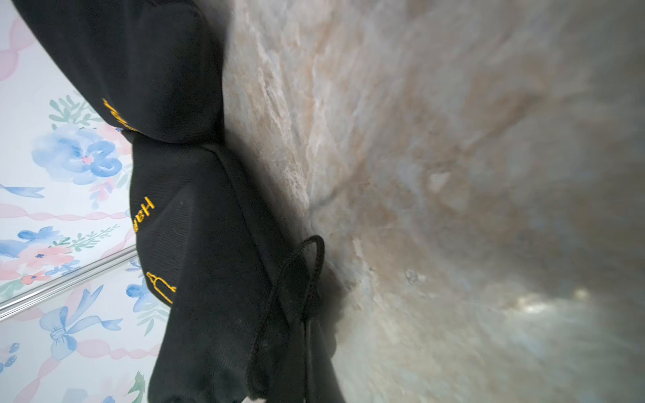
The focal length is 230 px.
Operator: What's the distance to the surface at [341, 127] from the camera position, in centimetres? Reply in plain English.
Robot: 11.4 centimetres from the camera.
Operator: What's the distance to the surface at [538, 188] from the camera position, in centimetres? Reply in plain English.
Robot: 7.5 centimetres from the camera.
Operator: What's the distance to the surface at [202, 285] from the camera position, in centimetres? Reply in plain English.
Robot: 14.1 centimetres from the camera.
Operator: What's the distance to the surface at [447, 235] from the camera position, in centimetres? Reply in plain English.
Robot: 10.3 centimetres from the camera.
Operator: What's the distance to the surface at [557, 311] from the camera position, in centimetres? Reply in plain English.
Robot: 8.4 centimetres from the camera.
Operator: What's the distance to the surface at [108, 261] from the camera position, in centimetres? Reply in plain English.
Robot: 76.5 centimetres from the camera.
